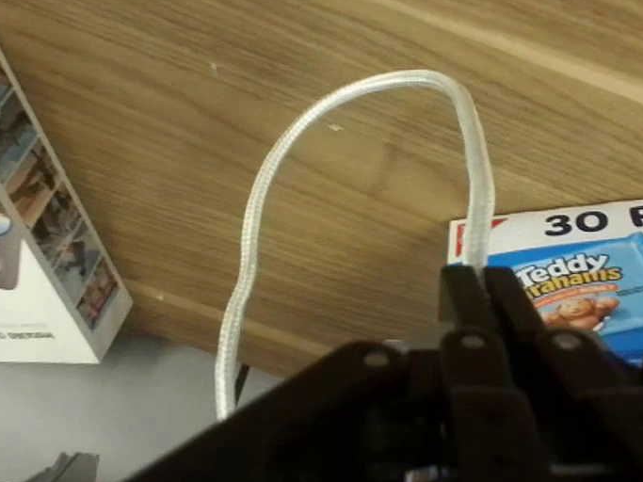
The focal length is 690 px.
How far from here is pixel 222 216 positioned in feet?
1.477

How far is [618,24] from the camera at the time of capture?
314 mm

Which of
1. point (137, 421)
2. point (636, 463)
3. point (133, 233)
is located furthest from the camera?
point (137, 421)

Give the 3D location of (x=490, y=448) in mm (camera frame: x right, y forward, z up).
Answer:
(22, 91, -27)

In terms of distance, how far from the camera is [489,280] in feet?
0.522

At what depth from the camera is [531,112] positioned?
354 millimetres

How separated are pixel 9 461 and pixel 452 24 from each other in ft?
1.297

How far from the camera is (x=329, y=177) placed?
1.348ft

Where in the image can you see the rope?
(249, 224)

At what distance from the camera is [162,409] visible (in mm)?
526

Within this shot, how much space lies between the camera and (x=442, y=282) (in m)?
0.161

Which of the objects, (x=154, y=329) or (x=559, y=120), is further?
(x=154, y=329)

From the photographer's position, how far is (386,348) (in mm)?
124

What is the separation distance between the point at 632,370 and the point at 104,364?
1.548 feet

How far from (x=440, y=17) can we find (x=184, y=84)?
14.7 centimetres

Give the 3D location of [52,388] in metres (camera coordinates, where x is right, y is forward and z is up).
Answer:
(-0.194, 0.514, -0.106)

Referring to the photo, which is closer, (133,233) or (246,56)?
(246,56)

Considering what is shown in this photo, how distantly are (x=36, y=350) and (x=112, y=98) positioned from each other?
18.6cm
